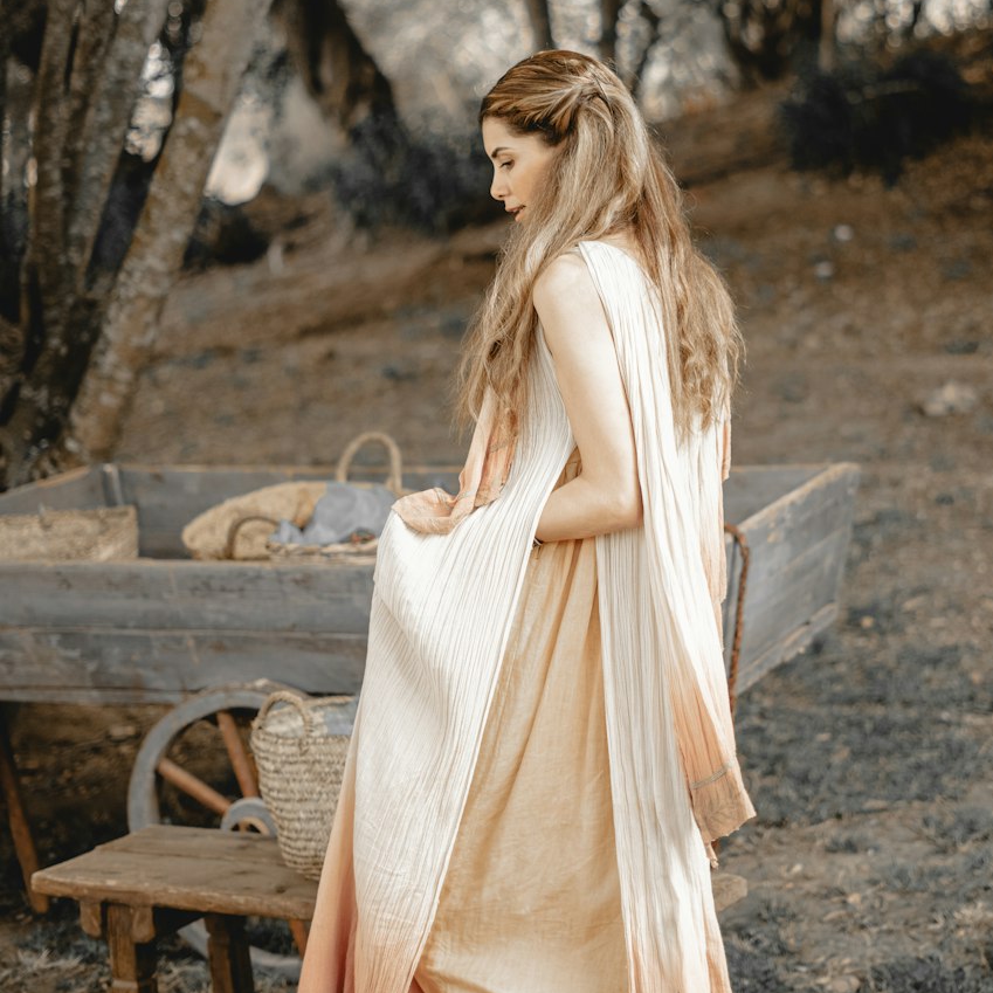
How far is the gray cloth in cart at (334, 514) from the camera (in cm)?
423.8
